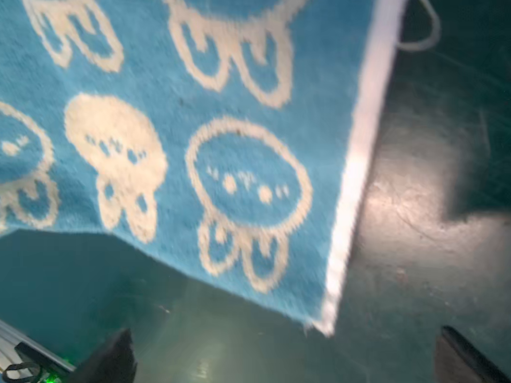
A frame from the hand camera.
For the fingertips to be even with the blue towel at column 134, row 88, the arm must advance 6.2 cm.
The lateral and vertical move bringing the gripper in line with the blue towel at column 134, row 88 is 5.2 cm left and 5.8 cm up.
